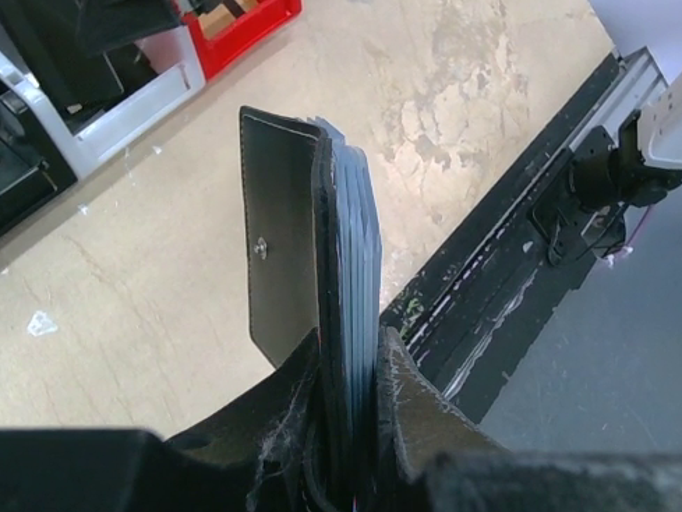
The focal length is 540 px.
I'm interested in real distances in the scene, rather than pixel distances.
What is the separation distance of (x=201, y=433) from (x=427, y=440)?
3.2 cm

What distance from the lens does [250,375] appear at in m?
0.443

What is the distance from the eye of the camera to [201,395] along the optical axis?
42.4cm

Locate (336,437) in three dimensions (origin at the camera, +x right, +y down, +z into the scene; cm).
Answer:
(-0.1, 3.6, 10.9)

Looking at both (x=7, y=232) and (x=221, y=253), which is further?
(x=221, y=253)

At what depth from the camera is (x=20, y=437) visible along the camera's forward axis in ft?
0.115

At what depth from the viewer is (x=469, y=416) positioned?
52.2 centimetres

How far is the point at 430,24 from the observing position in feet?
1.935

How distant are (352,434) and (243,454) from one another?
0.046m

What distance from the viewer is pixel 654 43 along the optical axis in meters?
0.759

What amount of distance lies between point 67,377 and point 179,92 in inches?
8.58

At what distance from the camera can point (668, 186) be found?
0.534 m

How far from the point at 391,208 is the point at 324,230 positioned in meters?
0.426

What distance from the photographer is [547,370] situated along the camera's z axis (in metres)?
0.579

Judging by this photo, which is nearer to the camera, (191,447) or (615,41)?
(191,447)

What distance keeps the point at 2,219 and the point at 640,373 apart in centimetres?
67.9

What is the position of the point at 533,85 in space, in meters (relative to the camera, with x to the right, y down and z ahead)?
(0.240, -0.212, 0.654)

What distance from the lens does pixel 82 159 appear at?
14.82 inches

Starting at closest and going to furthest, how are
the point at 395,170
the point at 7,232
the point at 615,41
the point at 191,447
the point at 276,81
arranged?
1. the point at 191,447
2. the point at 7,232
3. the point at 276,81
4. the point at 395,170
5. the point at 615,41

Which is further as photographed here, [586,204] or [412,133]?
[586,204]

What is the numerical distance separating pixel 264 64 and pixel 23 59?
191 millimetres

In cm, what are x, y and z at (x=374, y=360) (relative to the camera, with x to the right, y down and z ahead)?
(0.7, 2.2, 11.6)

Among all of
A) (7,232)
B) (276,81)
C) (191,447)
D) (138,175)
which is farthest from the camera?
(276,81)
